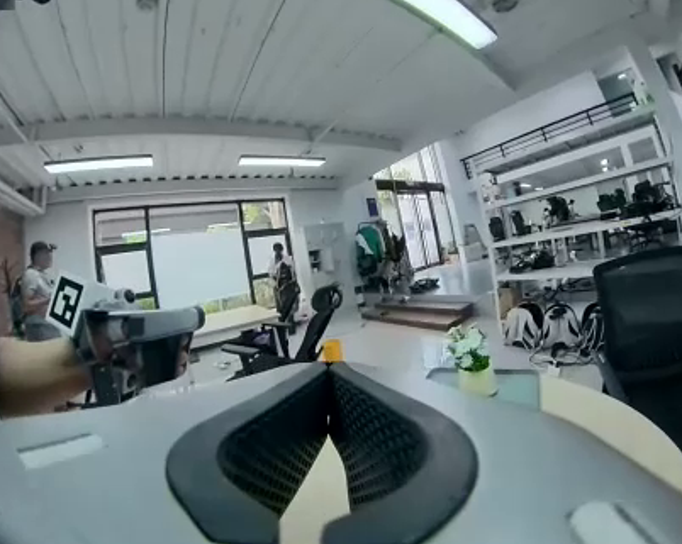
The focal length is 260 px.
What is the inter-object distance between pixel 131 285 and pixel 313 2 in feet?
15.050

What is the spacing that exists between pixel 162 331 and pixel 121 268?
4697 mm

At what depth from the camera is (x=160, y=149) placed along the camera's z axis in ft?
8.300

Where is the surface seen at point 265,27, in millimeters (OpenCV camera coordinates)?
(-512, -1690, 1260)

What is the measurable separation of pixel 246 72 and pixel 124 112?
4.192ft

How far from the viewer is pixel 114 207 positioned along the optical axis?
324.2 cm

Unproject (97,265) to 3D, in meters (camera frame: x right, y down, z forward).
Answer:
(-3.911, 0.007, 3.135)

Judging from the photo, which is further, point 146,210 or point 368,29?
point 146,210

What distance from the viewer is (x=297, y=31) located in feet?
4.454

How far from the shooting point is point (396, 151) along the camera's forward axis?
372.9cm

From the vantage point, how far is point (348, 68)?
1892 mm

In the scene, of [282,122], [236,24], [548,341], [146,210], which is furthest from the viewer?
[146,210]

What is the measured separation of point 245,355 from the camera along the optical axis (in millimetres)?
1444

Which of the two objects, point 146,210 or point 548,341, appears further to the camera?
point 146,210

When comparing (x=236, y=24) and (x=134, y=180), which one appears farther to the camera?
(x=134, y=180)

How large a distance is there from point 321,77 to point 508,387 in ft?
8.492

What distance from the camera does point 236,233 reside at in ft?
14.763

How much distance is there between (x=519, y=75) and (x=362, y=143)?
221.9 centimetres

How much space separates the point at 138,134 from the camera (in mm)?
1813

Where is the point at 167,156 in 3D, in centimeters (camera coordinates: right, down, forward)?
(-231.6, -149.0, 274.3)

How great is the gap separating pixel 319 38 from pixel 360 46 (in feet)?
1.203

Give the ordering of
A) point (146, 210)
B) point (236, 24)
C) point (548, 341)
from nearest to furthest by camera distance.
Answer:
point (236, 24), point (548, 341), point (146, 210)

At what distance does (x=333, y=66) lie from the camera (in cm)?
183.7
